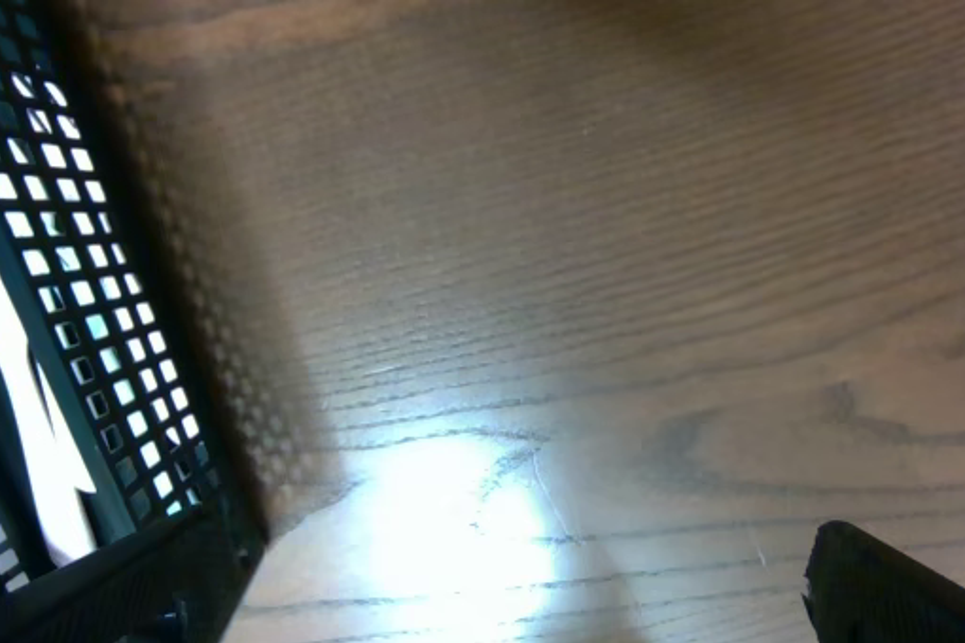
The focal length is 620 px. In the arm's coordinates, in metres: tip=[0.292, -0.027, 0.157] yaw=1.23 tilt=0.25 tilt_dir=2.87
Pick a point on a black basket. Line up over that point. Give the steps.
Black basket: at (17, 176)
Spot straight below the gripper: (524, 348)
Offset right in the picture ≈ -0.161 m
Offset up in the picture ≈ 0.067 m
Picture right, in the arm's axes = (cos(yaw), sin(yaw)) = (cos(1.23), sin(1.23)) = (0.334, 0.942)
Picture up, in the arm's axes = (-sin(yaw), cos(yaw)) = (-0.942, 0.334)
Move = offset right × picture right + offset up × picture up = -0.161 × (0.334, 0.942) + 0.067 × (-0.942, 0.334) = (-0.117, -0.129) m
New position = tip + move = (0.292, -0.027) + (-0.117, -0.129) = (0.175, -0.156) m
Distance to move = √((-0.117)² + (-0.129)²) = 0.174 m
Lined up already (within 0.02 m)? 0.174 ≥ 0.02, so no
